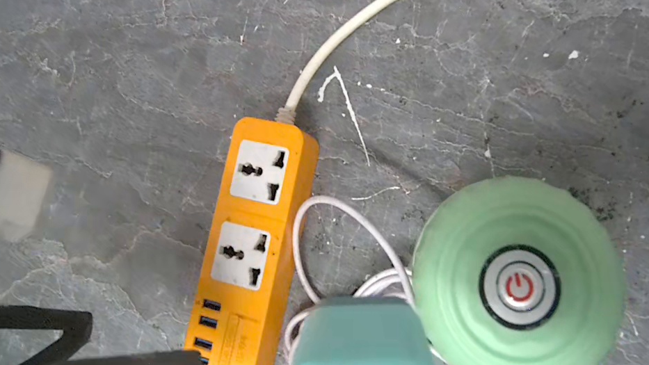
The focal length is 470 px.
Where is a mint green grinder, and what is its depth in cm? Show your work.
Pixel: (517, 262)
Edges: (415, 296), (623, 275)
Span in the image = sqrt((623 - 415)**2 + (296 - 275)**2) = 209 px
Actual span ~ 7.9 cm
Distance = focal length * actual span / span in the image = 470 * 7.9 / 209 = 17.8 cm
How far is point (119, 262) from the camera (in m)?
0.335
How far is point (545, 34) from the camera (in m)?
0.297
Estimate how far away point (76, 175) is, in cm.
35.2
